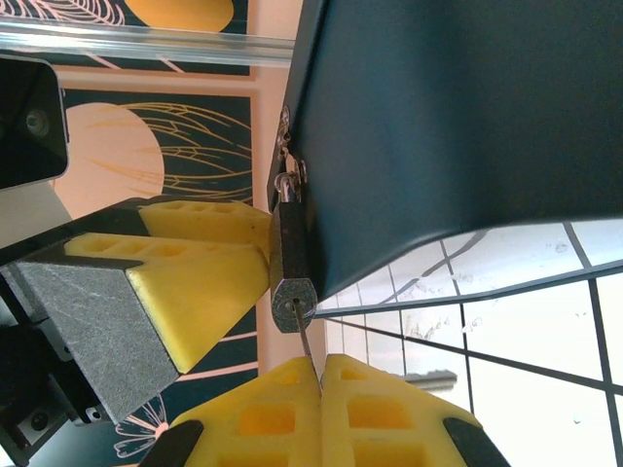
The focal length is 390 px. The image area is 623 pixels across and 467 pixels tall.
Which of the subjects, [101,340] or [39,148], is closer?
[101,340]

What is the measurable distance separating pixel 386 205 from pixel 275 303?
5.3 cm

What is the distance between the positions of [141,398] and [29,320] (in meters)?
0.044

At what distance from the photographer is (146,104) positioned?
28.18 inches

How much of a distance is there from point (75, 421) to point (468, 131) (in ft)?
0.503

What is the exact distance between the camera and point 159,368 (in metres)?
0.112

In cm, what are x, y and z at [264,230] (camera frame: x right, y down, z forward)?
(-1.8, -0.3, 14.9)

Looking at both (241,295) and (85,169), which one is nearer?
(241,295)

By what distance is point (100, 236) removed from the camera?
0.416 ft

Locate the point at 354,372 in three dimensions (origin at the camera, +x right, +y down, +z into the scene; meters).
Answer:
(0.009, 0.028, 0.080)

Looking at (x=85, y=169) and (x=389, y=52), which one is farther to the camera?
(x=85, y=169)

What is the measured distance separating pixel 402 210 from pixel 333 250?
0.037 meters

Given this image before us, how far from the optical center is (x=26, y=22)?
655 mm

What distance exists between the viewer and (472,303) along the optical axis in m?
0.246

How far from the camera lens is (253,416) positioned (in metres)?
0.071

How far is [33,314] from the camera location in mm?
119

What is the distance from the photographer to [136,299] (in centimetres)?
10.5
